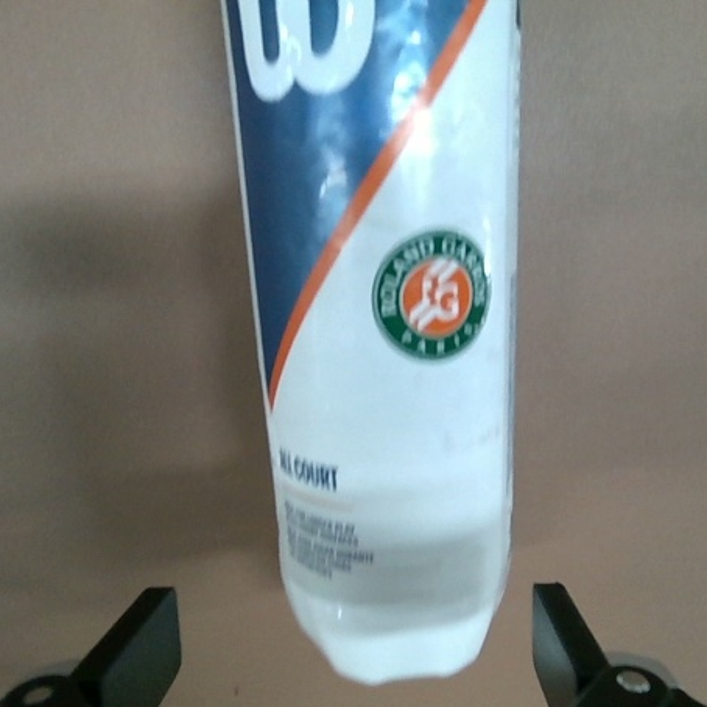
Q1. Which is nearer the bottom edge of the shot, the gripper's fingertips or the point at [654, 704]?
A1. the point at [654, 704]

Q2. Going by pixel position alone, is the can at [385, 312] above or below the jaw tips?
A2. above

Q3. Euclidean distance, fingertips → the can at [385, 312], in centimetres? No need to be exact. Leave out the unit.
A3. 8

